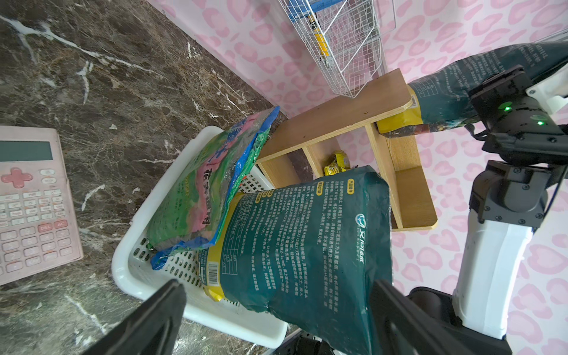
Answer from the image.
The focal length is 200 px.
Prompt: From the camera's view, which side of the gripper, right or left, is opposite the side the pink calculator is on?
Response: Right

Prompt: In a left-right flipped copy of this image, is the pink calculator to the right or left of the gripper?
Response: Right

